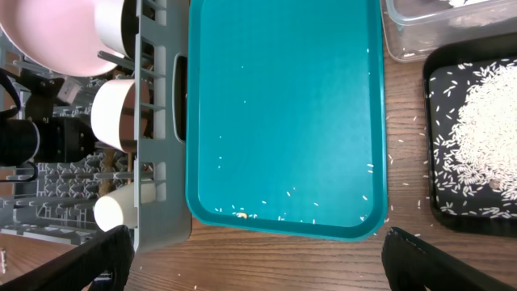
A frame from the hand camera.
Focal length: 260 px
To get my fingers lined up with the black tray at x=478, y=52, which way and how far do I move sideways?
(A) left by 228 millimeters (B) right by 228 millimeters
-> B
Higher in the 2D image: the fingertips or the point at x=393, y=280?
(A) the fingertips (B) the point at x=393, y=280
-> A
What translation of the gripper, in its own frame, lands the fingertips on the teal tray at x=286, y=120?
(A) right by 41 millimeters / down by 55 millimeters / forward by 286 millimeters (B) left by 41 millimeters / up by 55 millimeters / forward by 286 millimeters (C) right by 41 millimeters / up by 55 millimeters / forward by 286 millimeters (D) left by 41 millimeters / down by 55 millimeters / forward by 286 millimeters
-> A
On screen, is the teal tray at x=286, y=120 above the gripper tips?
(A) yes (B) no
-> A
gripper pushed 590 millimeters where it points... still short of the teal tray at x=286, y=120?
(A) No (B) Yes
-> A
